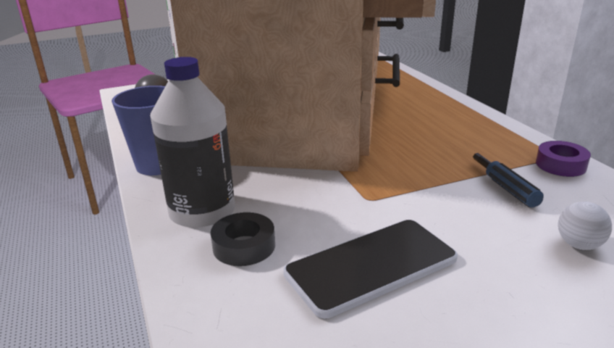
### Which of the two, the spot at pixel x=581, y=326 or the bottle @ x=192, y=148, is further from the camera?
the bottle @ x=192, y=148

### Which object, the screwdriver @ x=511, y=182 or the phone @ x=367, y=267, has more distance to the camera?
the screwdriver

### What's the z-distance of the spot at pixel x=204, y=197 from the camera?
50.1 cm

